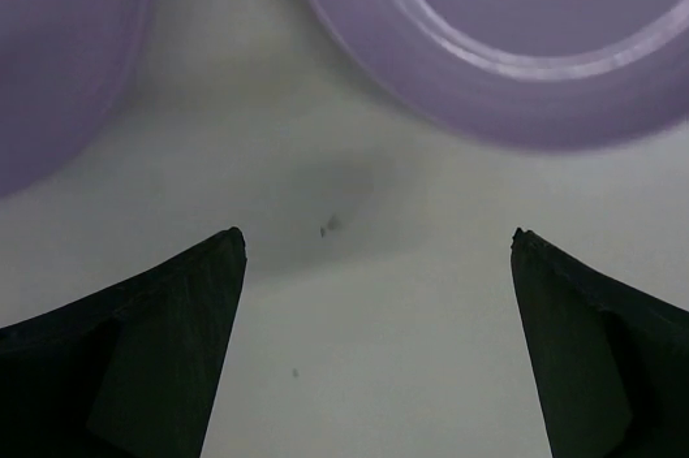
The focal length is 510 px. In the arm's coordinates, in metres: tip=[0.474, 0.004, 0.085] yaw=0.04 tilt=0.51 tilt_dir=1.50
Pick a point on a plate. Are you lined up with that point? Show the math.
Plate: at (560, 8)
Going straight down, the gripper lands at: (373, 167)
Error right in the image ≈ 0.072 m
Error up in the image ≈ 0.061 m
Image right, in the arm's axes = (cos(yaw), sin(yaw)) = (cos(0.04), sin(0.04)) = (0.999, 0.040)
Image up, in the arm's axes = (-sin(yaw), cos(yaw)) = (-0.040, 0.999)
Move = error right × image right + error up × image up = 0.072 × (0.999, 0.040) + 0.061 × (-0.040, 0.999) = (0.069, 0.064) m
New position = tip + move = (0.474, 0.004) + (0.069, 0.064) = (0.543, 0.068) m
Distance to move = √(0.069² + 0.064²) = 0.094 m
Lined up (within 0.02 m)? 0.094 ≥ 0.02, so no
